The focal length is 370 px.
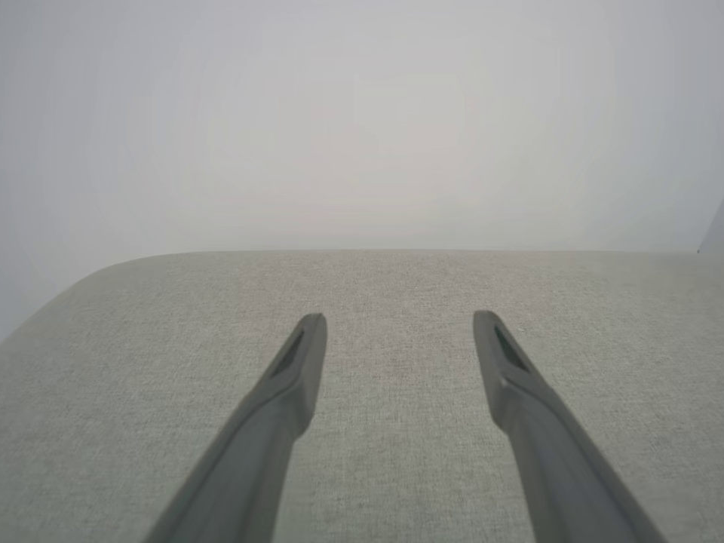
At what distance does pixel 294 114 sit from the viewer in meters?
0.546

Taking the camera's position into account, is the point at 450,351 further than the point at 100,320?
No

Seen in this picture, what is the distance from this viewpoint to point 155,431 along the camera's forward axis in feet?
0.796

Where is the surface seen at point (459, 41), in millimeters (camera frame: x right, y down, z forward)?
(133, -318, 478)

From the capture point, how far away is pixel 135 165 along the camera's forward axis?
59.8cm

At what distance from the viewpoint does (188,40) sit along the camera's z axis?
0.489 metres

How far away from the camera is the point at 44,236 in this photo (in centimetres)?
67.0

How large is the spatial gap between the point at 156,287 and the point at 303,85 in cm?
33.3

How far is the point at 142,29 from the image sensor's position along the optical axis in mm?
482

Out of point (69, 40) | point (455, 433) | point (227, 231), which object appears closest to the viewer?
point (455, 433)

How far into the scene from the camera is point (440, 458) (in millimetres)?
207

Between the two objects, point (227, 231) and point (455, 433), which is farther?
point (227, 231)

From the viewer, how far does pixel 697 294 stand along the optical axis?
32.3cm

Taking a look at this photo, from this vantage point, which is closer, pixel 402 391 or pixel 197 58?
pixel 402 391

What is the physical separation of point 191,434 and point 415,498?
0.463ft

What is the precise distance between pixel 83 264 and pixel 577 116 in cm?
87.7

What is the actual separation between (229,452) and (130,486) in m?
0.200

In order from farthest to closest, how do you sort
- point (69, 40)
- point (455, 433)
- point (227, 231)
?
point (227, 231), point (69, 40), point (455, 433)

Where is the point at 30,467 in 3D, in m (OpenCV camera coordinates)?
(-0.194, 0.115, 0.230)

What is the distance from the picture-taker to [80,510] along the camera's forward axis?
0.674 ft

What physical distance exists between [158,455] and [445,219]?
0.517 meters

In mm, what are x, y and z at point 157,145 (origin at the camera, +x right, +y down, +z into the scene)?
(-309, -192, 581)

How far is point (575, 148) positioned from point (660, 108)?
0.475 feet
